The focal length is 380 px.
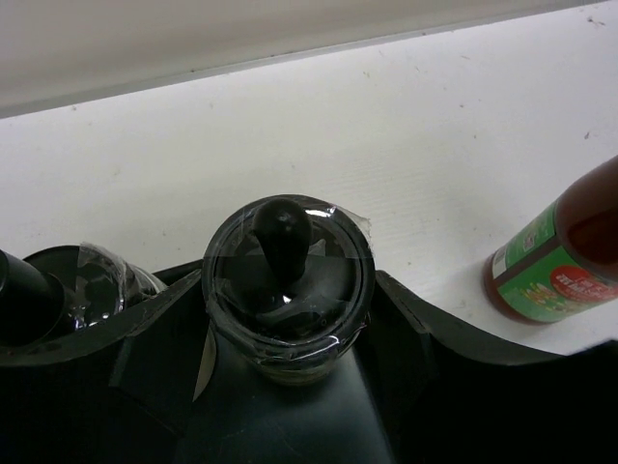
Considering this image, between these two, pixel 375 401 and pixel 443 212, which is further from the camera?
pixel 443 212

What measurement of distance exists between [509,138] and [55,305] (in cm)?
31.0

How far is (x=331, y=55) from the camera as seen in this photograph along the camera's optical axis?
0.332m

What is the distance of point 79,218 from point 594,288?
0.311 metres

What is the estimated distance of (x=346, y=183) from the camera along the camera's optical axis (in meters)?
0.276

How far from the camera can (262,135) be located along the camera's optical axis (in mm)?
297

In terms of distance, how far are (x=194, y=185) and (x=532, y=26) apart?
1.104 ft

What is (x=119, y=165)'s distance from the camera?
28.9 centimetres

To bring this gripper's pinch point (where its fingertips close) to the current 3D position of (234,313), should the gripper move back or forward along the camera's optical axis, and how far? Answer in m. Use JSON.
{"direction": "back", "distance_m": 0.026}

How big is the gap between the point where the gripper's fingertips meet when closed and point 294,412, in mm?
103

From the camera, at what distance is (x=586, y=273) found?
0.525ft

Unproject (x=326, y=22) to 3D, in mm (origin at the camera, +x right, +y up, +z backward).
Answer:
(23, 196, -342)

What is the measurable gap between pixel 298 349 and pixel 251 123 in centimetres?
23.0

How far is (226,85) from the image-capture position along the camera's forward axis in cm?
32.1

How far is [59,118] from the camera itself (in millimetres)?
312

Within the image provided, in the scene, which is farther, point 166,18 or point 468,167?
point 166,18

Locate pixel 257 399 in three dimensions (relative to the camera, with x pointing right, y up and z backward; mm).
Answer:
(-26, -93, -216)

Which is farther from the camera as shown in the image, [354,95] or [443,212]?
[354,95]

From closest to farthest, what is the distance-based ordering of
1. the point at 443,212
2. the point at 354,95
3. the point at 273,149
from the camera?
1. the point at 443,212
2. the point at 273,149
3. the point at 354,95

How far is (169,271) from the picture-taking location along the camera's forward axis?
0.226 metres

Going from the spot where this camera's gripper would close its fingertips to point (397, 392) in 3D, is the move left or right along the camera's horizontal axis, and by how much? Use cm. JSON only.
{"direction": "right", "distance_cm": 3.1}

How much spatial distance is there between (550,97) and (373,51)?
0.152 m

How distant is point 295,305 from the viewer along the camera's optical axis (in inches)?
4.79

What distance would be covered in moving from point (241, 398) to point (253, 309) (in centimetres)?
11.7

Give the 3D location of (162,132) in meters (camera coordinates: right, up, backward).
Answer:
(-0.112, 0.084, -0.301)

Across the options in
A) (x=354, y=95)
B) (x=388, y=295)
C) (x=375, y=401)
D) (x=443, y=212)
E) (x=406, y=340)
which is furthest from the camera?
(x=354, y=95)

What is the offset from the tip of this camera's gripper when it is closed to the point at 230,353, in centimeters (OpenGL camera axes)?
(-3.9, -5.3, -7.7)
